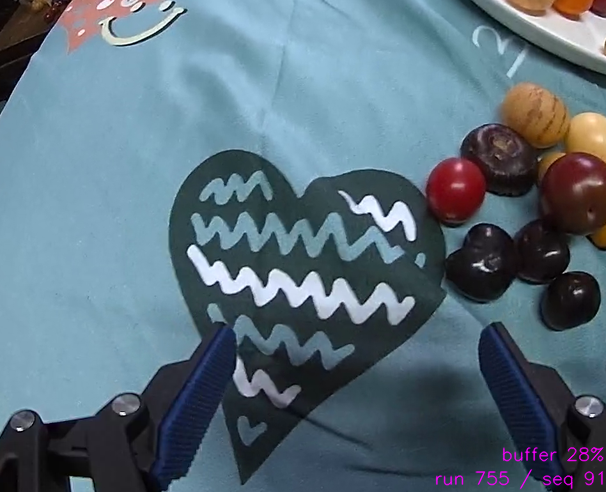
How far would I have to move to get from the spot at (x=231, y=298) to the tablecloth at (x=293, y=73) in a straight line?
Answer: 0.141 meters
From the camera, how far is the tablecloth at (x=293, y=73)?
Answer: 0.227 meters
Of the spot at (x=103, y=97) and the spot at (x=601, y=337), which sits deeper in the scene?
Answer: The spot at (x=103, y=97)
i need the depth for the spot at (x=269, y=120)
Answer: 0.212 meters
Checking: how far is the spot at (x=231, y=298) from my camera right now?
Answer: 0.181 meters
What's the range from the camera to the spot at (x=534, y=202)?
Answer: 0.185 meters
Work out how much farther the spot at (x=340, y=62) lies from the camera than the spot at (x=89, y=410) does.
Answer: 0.064 meters
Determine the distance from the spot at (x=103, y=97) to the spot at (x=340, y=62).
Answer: 0.164 meters
